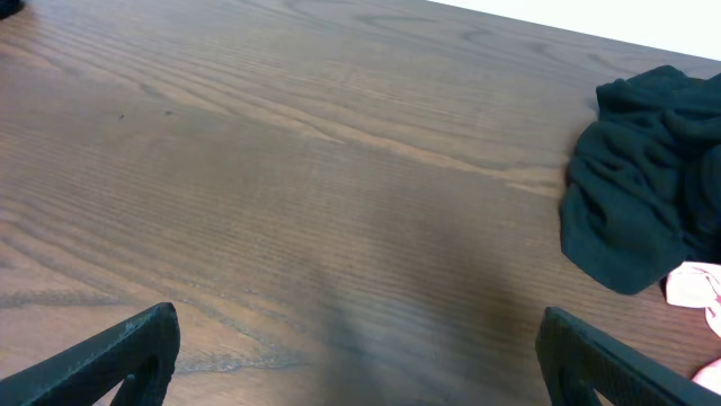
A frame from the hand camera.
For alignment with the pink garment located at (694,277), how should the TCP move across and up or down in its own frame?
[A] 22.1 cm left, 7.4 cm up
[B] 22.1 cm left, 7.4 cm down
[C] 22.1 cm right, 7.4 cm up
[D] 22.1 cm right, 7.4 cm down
D
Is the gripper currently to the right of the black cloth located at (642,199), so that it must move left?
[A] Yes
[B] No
B
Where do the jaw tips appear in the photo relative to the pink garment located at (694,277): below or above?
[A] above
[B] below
B
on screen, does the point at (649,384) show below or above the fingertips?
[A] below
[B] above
A
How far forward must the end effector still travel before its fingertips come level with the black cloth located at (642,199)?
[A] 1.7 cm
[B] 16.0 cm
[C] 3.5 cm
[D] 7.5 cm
B
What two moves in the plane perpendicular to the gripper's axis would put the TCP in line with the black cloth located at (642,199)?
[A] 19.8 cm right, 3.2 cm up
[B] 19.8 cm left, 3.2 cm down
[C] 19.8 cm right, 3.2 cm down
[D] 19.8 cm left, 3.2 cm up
C
